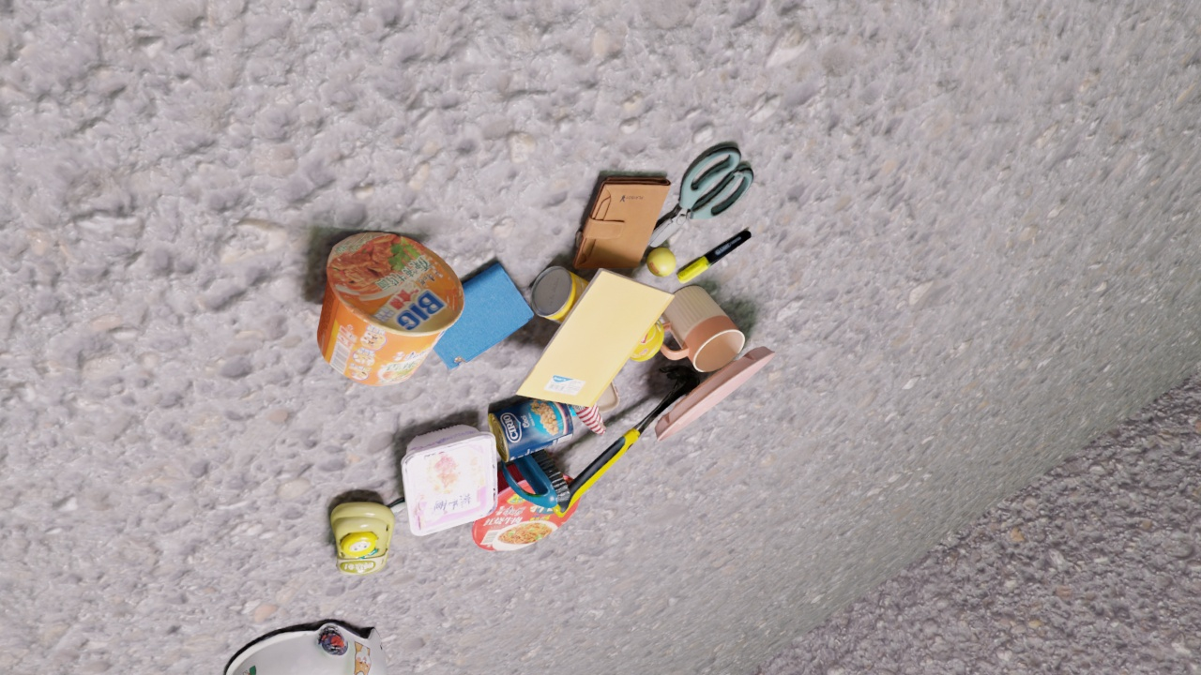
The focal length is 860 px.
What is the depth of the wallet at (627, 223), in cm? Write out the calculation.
Edges: (573, 268), (668, 180)
Physical size ≈ 16.5 cm
Size in pixels = √((668 - 573)² + (268 - 180)²) = 129 px
Distance = focal length · physical size / size in pixels = 860 · 16.5 / 129 = 110.0 cm
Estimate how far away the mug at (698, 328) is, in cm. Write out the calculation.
Edges: (703, 288), (703, 372)
Physical size ≈ 12.4 cm
Size in pixels = 372 - 288 = 84 px
Distance = focal length · physical size / size in pixels = 860 · 12.4 / 84 = 127.0 cm
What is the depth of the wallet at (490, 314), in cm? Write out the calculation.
Edges: (433, 349), (519, 290)
Physical size ≈ 13.2 cm
Size in pixels = √((519 - 433)² + (349 - 290)²) = 104 px
Distance = focal length · physical size / size in pixels = 860 · 13.2 / 104 = 109.2 cm
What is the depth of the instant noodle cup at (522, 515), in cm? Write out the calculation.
Edges: (523, 474), (479, 547)
Physical size ≈ 14.2 cm
Size in pixels = √((523 - 479)² + (547 - 474)²) = 85 px
Distance = focal length · physical size / size in pixels = 860 · 14.2 / 85 = 143.7 cm
